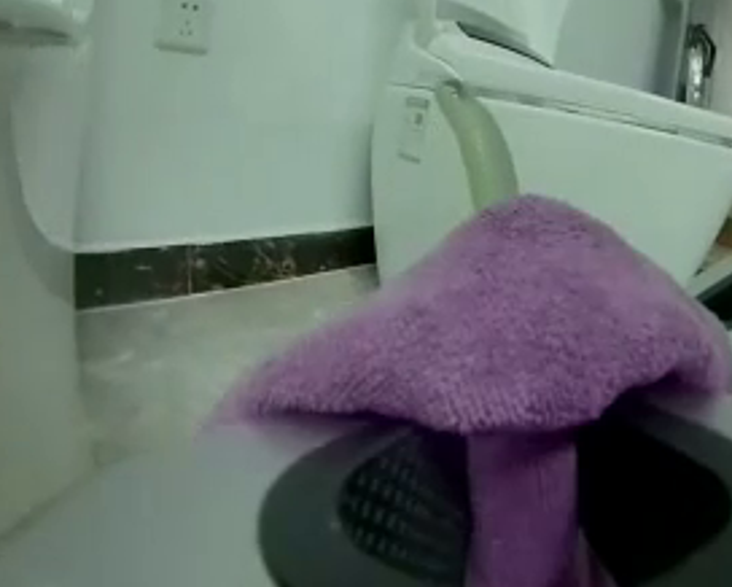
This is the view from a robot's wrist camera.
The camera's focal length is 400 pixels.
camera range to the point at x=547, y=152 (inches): 17.2
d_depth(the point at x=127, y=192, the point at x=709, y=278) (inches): 17.5
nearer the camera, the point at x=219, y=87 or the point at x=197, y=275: point at x=219, y=87
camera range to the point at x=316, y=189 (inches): 31.4
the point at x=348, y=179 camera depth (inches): 32.5
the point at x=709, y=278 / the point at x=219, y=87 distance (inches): 27.3
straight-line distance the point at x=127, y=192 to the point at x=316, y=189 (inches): 13.0
